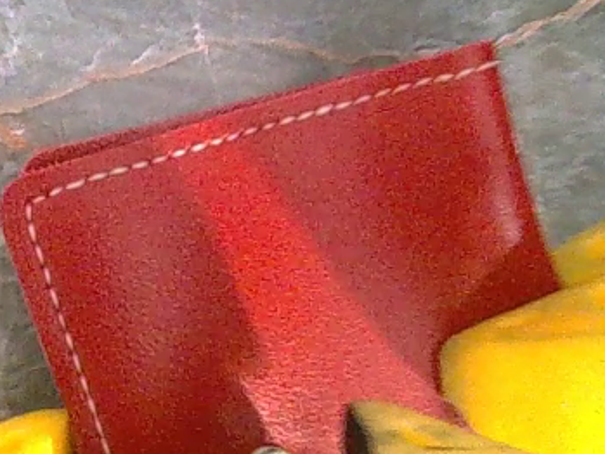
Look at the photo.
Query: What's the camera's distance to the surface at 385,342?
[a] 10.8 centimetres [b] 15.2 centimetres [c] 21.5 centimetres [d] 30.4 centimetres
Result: [a]
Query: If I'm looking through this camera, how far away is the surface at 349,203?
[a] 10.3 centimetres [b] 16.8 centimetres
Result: [a]
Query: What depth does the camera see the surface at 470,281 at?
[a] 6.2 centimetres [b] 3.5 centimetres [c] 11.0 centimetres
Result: [c]
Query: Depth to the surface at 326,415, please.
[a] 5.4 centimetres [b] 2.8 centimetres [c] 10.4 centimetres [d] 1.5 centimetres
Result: [c]
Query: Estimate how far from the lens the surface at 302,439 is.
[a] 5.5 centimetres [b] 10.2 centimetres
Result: [b]
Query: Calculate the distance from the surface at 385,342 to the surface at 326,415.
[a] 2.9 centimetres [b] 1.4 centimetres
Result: [b]
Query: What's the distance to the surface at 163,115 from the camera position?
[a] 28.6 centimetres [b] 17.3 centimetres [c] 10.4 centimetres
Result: [c]
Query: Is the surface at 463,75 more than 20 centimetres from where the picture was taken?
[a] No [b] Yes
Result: [a]
